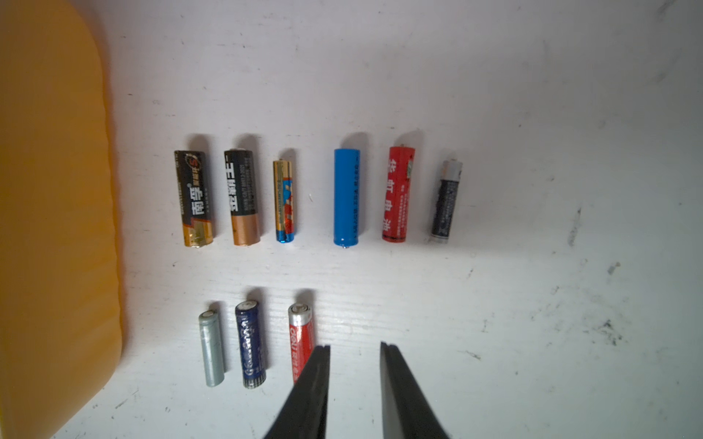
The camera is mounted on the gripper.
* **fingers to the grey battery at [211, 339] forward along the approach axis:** 1.5 inches
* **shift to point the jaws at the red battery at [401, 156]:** 1.0 inches to the right, 2.3 inches up
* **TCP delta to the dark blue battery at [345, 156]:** 0.1 inches to the left, 2.3 inches up, 2.4 inches forward
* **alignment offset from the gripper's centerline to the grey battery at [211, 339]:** 3.3 inches to the left, 1.5 inches down
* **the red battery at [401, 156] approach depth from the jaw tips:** 2.4 inches
